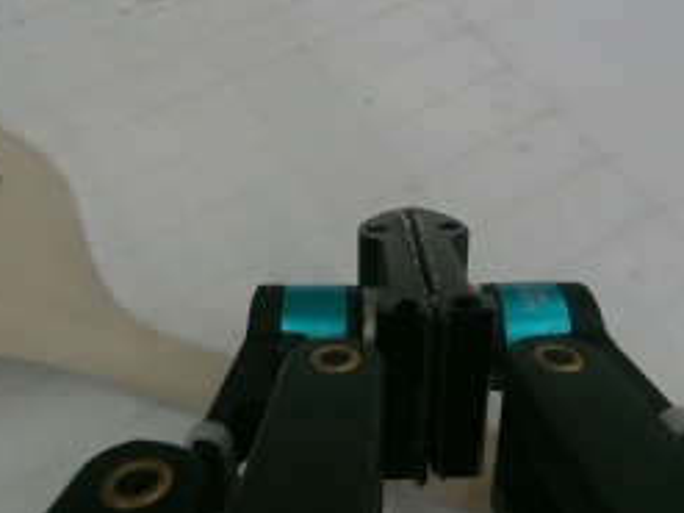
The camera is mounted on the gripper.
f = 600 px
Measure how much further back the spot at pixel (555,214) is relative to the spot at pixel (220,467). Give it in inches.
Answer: 3.3 inches
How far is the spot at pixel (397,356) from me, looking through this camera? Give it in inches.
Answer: 3.0 inches
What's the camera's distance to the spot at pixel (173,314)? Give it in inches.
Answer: 5.4 inches
